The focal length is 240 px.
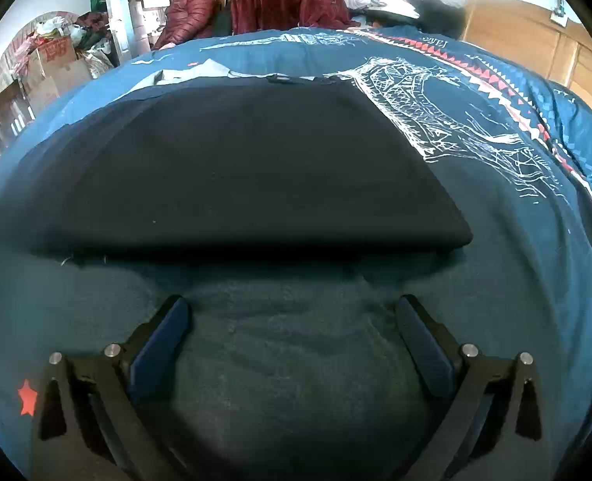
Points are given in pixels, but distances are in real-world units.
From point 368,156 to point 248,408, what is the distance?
0.135m

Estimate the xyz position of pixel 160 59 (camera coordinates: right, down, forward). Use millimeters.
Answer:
(-419, -566, 500)

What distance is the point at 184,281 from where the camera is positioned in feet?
0.311

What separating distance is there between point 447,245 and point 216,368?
110mm

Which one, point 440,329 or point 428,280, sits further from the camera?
point 428,280

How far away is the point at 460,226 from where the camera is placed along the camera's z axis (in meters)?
0.096

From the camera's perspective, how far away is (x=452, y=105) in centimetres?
20.8

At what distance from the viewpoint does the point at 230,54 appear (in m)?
0.380

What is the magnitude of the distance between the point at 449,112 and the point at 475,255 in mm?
193

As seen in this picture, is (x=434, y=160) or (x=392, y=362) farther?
(x=434, y=160)

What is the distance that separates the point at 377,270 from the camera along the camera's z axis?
3.92 inches

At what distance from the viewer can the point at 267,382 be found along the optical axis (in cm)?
7.3

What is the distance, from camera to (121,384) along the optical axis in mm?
45

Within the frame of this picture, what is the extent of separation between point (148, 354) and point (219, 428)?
0.117 feet

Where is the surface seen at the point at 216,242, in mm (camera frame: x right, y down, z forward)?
(-30, 1, 89)

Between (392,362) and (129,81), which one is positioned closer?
(392,362)

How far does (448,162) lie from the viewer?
15.0cm

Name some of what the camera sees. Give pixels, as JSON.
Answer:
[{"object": "blue bedspread", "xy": [527, 282]}, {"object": "folded dark garment", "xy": [254, 173]}]
